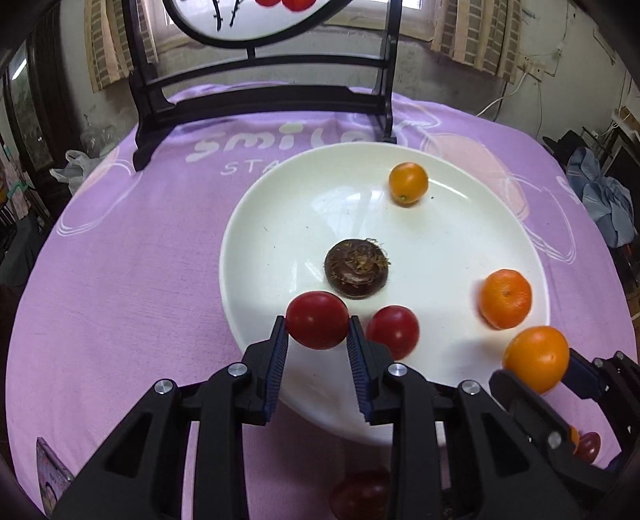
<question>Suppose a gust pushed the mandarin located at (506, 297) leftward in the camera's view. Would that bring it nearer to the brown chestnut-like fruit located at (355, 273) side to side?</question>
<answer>yes</answer>
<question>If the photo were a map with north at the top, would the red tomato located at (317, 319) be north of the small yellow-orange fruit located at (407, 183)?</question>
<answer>no</answer>
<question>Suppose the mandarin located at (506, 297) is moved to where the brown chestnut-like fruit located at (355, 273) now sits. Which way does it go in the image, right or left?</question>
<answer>left</answer>
